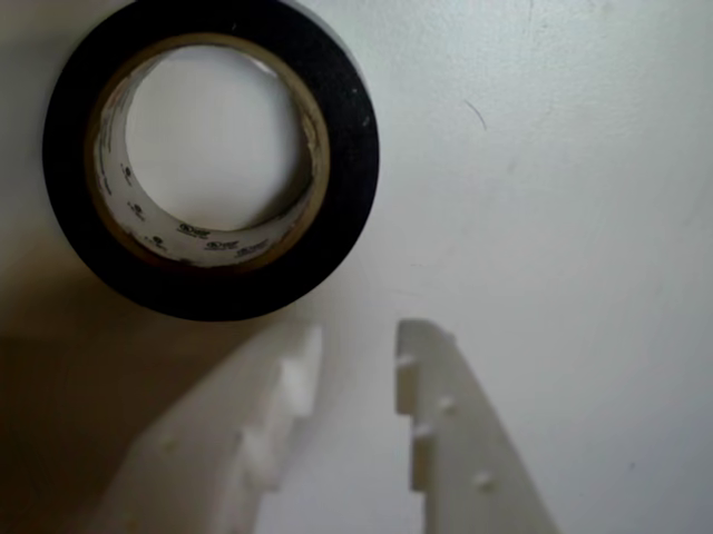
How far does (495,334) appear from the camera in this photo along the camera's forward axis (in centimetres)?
11.9

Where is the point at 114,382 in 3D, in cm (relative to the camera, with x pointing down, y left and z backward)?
(4.9, 9.9, -11.5)

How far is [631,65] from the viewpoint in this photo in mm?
95

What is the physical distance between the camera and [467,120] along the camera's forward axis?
0.096m

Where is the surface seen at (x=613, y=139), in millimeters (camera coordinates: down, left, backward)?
(-48, -99, -101)

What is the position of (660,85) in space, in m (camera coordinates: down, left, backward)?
(-0.067, -0.115, -0.097)

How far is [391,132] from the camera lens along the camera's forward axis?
0.314 feet

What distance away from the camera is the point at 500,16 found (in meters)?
0.090

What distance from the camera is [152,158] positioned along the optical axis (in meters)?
0.094

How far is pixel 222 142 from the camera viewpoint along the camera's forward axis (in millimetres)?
95

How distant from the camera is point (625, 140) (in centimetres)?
10.1

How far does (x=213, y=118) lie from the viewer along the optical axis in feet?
0.303
